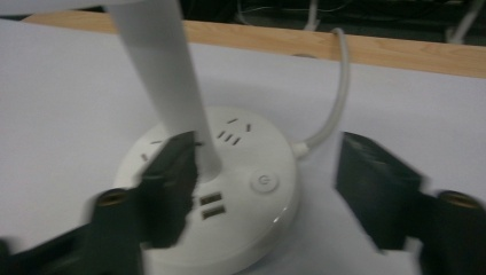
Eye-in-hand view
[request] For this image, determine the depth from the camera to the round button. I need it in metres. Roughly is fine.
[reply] 0.15
